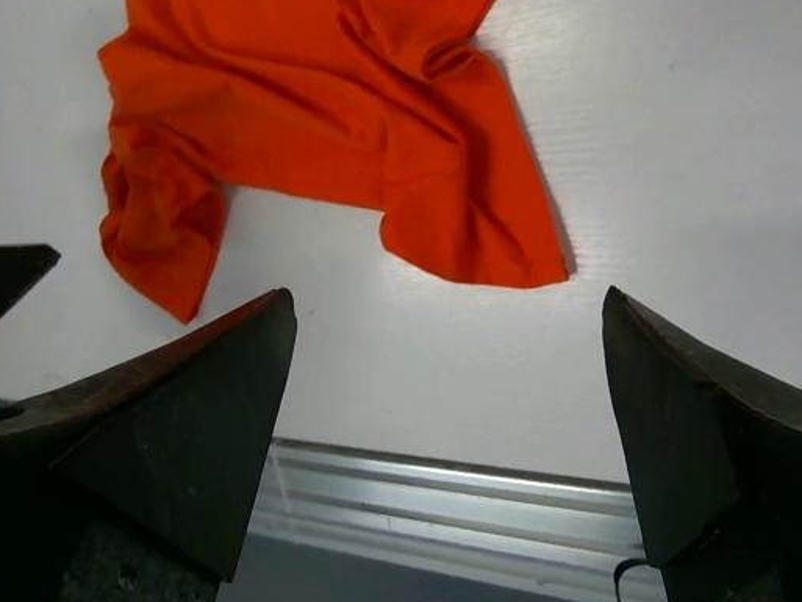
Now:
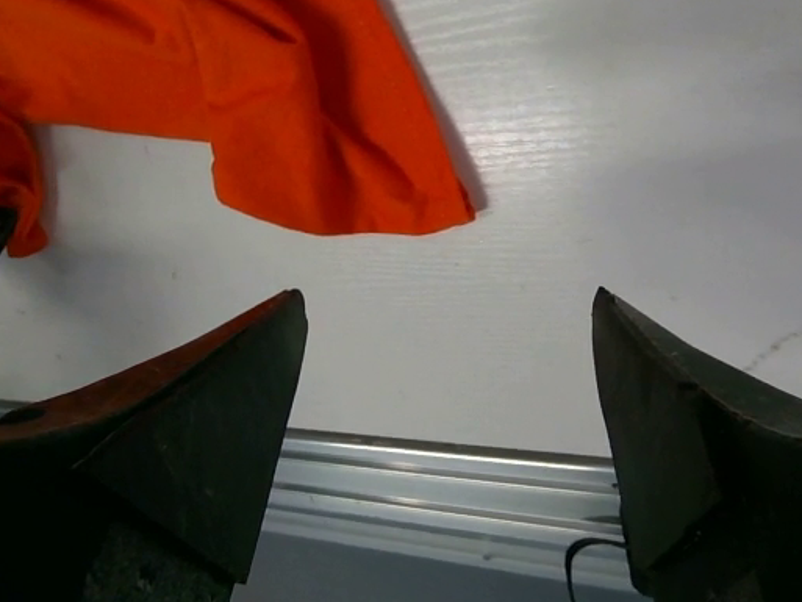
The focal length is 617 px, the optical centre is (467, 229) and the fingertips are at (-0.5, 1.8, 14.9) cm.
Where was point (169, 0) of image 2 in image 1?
[373, 109]
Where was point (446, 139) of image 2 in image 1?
[553, 219]
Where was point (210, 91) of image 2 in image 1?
[389, 172]
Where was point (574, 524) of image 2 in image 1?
[621, 551]
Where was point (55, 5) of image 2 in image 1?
[286, 105]
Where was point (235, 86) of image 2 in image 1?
[409, 170]
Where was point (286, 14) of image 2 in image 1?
[454, 125]
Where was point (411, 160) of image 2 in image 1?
[524, 234]
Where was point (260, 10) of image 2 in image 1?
[437, 120]
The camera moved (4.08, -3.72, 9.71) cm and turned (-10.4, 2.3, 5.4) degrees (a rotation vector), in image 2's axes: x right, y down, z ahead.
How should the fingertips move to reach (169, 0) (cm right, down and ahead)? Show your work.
Same point in image 1: (373, 109)
Lens distortion: small
Corrected for the turn = (373, 109) rotated by (10.4, -2.3, -5.4) degrees = (325, -3)
Shift in x = 325 - 169 = 156 px
Pixels from centre = 325 - 467 = -142 px
Depth = (focal length × move right - pixels from centre × move ahead) / shift = (617 × 4.08 - (-142) × 9.71) / 156 = (2517.36 - (-1378.82)) / 156 = 3896.18 / 156 = 25.0 cm
Right of the camera ≈ -12.2 cm
Down from the camera ≈ -9.4 cm
Offset = (right, down, depth) - fingertips = (-12.2, -9.4, 25.0) - (-0.5, 1.8, 14.9) = (-11.7, -11.2, 10.1) cm
Between the fingers? no
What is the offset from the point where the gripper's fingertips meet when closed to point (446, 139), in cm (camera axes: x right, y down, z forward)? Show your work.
Same point in image 1: (553, 219)
Lens distortion: small
Corrected for the turn = (553, 219) rotated by (10.4, -2.3, -5.4) degrees = (523, 99)
Shift in x = 523 - 446 = 77 px
Pixels from centre = 523 - 467 = 56 px
Depth = (focal length × move right - pixels from centre × move ahead) / shift = (617 × 4.08 - 56 × 9.71) / 77 = (2517.36 - 543.76) / 77 = 1973.6 / 77 = 25.6 cm
Right of the camera = (x - centre x) × depth / focal length = (446 - 467) × 25.6 / 617 = -0.9 cm
Down from the camera = (y - centre y) × depth / focal length = (139 - 229) × 25.6 / 617 = -3.7 cm
Offset = (right, down, depth) - fingertips = (-0.9, -3.7, 25.6) - (-0.5, 1.8, 14.9) = (-0.4, -5.5, 10.7) cm
Between the fingers? no
